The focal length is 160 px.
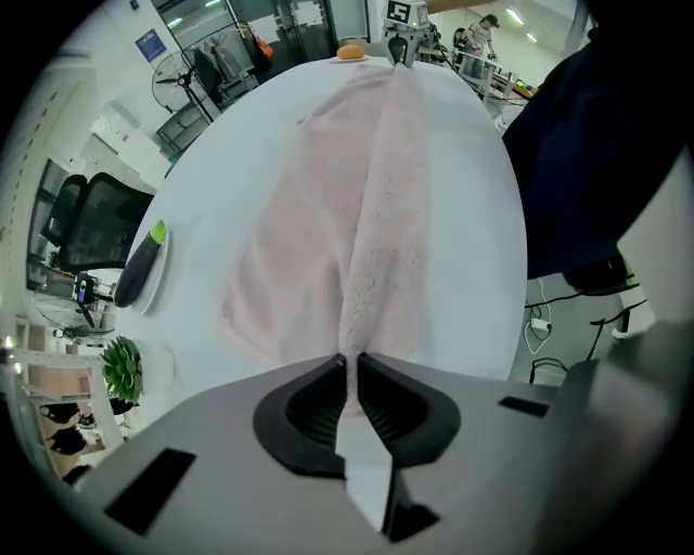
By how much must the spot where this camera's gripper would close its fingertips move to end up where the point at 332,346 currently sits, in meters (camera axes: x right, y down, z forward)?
(-0.020, 0.002, 0.012)

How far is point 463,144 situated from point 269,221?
0.259 metres

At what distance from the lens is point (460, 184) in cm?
13.7

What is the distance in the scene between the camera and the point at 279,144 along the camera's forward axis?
0.598 feet

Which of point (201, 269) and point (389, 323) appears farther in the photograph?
point (201, 269)

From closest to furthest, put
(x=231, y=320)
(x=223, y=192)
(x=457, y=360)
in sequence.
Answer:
1. (x=457, y=360)
2. (x=231, y=320)
3. (x=223, y=192)

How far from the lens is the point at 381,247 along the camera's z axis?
4.95 inches

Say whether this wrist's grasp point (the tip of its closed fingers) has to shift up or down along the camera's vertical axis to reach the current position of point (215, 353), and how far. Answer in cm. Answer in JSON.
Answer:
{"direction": "down", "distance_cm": 2.2}

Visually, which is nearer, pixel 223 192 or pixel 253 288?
pixel 253 288

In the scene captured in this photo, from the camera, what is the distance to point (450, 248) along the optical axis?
12.2 cm

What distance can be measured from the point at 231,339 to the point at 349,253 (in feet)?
0.430

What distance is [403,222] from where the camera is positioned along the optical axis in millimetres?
130

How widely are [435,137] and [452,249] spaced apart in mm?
165

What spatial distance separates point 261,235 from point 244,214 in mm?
41

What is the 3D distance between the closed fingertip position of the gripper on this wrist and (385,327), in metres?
0.026

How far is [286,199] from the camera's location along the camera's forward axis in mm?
153

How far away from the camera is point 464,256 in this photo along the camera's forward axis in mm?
119

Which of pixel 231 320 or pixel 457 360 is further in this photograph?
pixel 231 320

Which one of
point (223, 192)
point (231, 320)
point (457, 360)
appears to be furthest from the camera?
point (223, 192)

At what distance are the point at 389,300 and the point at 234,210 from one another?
0.626 feet

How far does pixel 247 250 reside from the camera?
0.146m

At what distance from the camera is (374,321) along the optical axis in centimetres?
11.7

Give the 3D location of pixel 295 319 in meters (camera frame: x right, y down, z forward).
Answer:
(-0.041, 0.035, 0.124)

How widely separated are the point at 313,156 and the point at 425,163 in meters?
0.123

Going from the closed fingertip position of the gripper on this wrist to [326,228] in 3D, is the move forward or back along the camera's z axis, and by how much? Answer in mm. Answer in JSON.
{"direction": "forward", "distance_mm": 30}

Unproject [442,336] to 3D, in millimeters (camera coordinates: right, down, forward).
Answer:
(70, 45, 107)

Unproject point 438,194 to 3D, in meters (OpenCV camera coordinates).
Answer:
(0.087, -0.078, 0.135)
